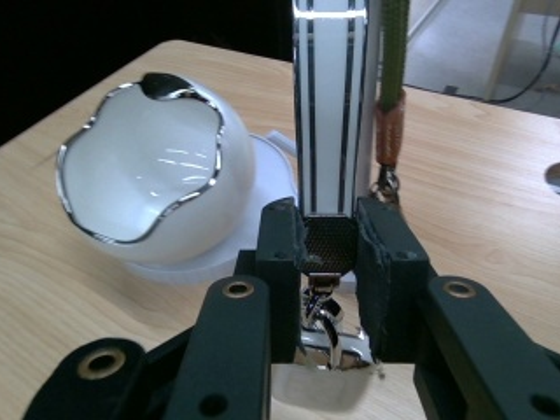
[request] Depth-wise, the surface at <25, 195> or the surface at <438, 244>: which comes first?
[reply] The surface at <438, 244>
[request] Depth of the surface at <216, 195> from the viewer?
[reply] 22.7 cm
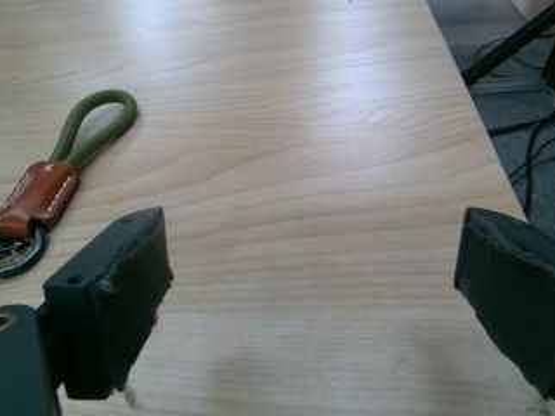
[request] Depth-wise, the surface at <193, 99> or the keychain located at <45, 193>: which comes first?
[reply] The keychain located at <45, 193>
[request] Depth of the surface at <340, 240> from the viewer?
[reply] 14.2 cm
